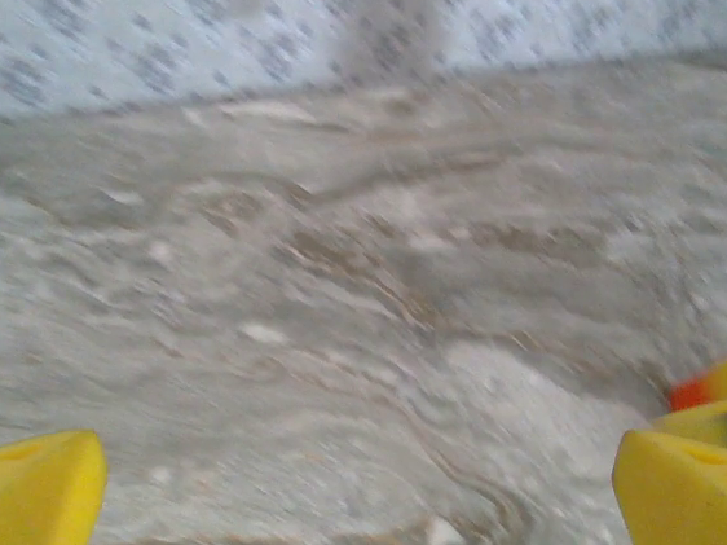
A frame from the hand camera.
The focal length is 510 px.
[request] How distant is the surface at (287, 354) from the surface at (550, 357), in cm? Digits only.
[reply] 19.6
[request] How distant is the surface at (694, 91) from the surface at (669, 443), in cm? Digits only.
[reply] 63.8
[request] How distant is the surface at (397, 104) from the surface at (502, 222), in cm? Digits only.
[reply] 17.2
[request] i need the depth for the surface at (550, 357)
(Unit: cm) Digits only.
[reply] 38.4
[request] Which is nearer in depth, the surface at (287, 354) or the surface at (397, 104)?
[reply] surface at (287, 354)
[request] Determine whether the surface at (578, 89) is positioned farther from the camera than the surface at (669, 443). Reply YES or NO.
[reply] YES
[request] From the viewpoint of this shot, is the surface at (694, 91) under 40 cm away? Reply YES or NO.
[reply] NO
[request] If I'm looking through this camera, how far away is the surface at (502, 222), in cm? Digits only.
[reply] 45.0
